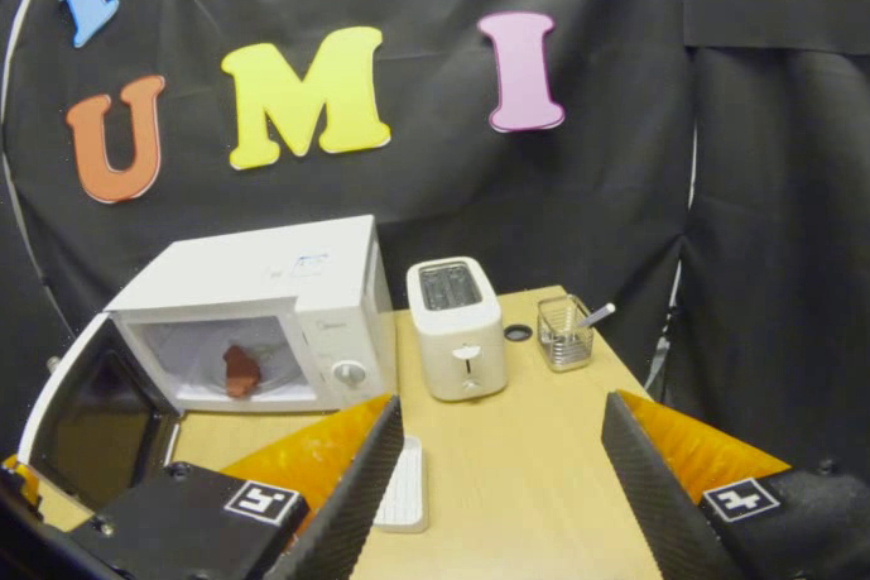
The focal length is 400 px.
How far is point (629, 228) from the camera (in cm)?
103.3
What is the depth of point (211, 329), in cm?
62.1
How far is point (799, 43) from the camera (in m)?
0.538
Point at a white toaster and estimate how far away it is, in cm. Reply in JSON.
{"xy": [457, 315], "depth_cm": 56.8}
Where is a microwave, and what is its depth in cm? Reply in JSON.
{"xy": [255, 306], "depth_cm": 44.0}
